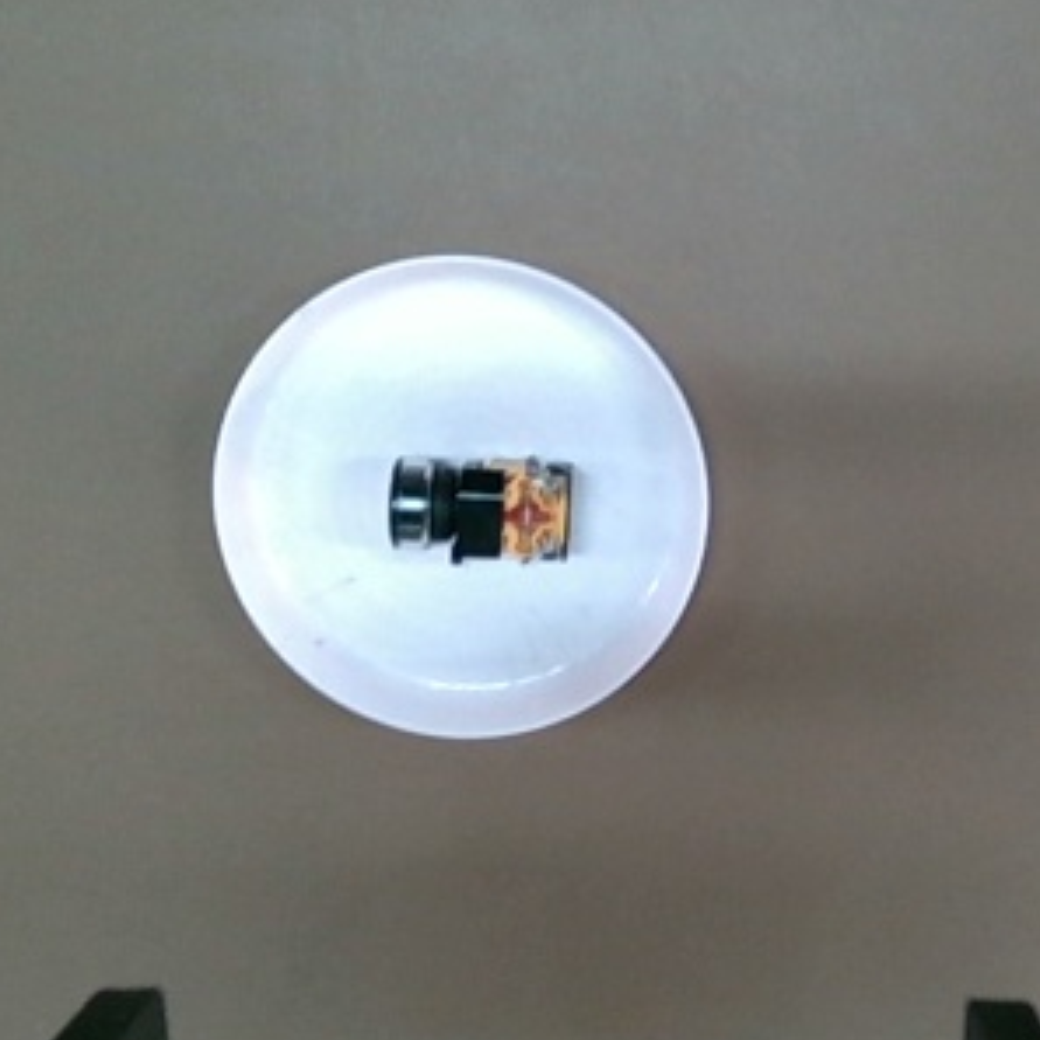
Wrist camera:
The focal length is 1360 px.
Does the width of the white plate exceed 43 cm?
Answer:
No
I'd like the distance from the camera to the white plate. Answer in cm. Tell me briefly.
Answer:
Estimated at 50.8 cm.
